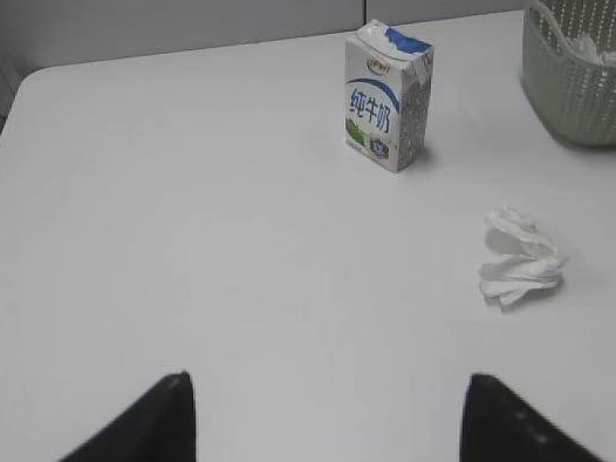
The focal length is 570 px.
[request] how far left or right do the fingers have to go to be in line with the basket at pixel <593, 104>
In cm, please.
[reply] Right 21.3cm.
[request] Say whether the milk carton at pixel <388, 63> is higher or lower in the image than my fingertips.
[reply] Higher.
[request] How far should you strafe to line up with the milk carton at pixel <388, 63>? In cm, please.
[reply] Right 5.0cm.
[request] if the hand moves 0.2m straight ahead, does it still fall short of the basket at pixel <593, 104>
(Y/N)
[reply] Y.
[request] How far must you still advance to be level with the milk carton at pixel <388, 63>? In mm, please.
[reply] 348mm.
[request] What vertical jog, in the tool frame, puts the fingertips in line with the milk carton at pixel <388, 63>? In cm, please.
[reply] Up 5.6cm.
